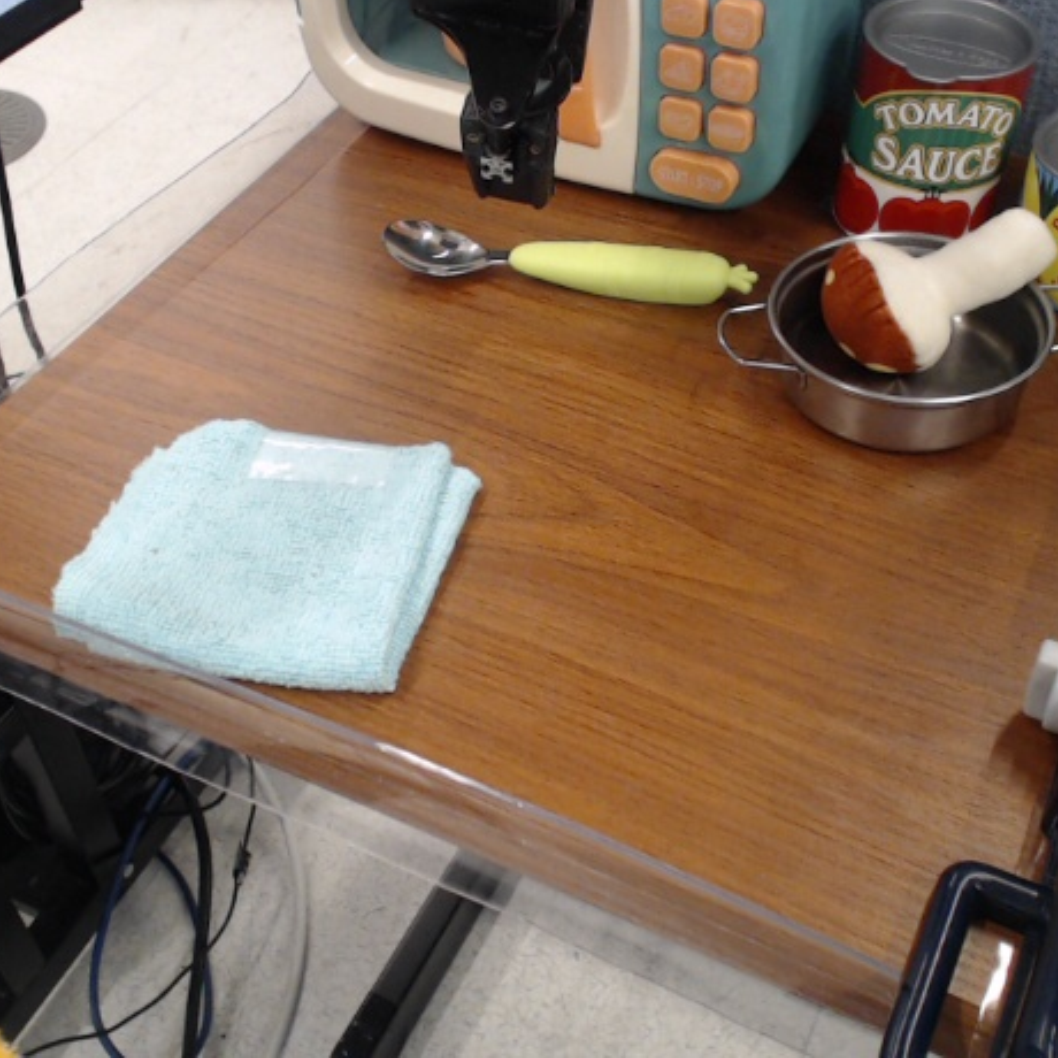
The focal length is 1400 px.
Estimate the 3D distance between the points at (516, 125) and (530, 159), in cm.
1.7
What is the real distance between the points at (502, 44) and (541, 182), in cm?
4.8
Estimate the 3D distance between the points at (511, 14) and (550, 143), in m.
0.04
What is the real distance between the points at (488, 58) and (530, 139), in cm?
2.7
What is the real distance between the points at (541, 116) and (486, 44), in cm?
2.7
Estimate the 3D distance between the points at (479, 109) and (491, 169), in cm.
2.5
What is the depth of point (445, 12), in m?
0.44
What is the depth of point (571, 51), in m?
0.50
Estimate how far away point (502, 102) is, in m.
0.43
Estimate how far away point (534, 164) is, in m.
0.46
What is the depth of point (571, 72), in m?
0.51
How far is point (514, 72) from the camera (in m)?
0.43
